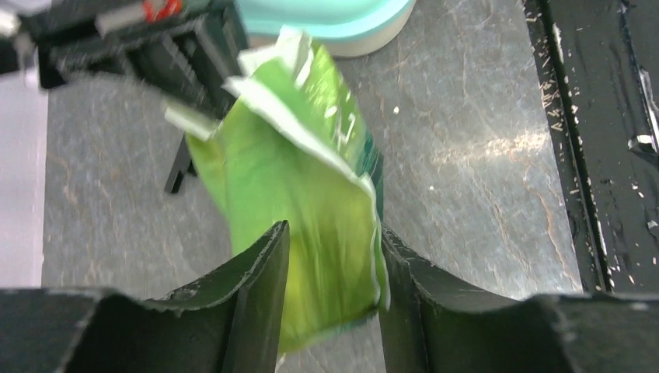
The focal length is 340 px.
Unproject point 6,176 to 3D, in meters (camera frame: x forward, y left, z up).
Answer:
(0.492, 0.485, 0.017)

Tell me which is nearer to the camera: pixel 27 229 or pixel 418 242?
pixel 418 242

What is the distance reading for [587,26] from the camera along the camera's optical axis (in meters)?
0.342

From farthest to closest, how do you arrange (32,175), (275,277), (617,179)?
(32,175)
(617,179)
(275,277)

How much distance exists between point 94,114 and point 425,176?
0.504 meters

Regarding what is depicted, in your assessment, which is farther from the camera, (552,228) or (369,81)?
(369,81)

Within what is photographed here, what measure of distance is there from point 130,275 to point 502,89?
0.525 m

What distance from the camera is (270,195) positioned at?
0.571 ft

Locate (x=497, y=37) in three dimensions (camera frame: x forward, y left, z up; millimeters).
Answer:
(368, -180, 165)

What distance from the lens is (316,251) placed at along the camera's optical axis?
0.538 feet

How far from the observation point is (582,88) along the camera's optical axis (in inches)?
13.28

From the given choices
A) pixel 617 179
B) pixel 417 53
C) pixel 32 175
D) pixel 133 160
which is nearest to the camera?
pixel 617 179

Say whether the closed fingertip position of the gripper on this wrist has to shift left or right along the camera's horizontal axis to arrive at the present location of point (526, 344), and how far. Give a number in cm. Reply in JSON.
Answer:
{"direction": "right", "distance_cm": 2.5}

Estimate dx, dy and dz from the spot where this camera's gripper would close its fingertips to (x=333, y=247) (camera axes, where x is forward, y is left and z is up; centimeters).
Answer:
(1.2, -0.1, -1.0)

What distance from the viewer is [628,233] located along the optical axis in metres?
0.311

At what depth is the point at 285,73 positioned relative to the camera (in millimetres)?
171

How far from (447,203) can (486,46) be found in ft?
0.595

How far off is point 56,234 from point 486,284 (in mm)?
602

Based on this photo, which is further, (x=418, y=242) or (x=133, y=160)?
(x=133, y=160)

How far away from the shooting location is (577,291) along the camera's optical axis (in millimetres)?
318

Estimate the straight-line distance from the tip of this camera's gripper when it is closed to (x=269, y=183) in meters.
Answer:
0.046

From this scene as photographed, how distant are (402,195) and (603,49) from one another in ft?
0.817

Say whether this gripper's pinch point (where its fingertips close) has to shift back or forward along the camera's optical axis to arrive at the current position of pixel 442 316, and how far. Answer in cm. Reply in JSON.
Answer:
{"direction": "back", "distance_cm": 9.0}

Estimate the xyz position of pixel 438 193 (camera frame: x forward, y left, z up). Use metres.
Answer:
(0.364, -0.113, -0.006)

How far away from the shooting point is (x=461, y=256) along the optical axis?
0.350 m

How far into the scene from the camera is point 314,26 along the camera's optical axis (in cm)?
32.0

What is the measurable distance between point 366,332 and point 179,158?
32.4 centimetres
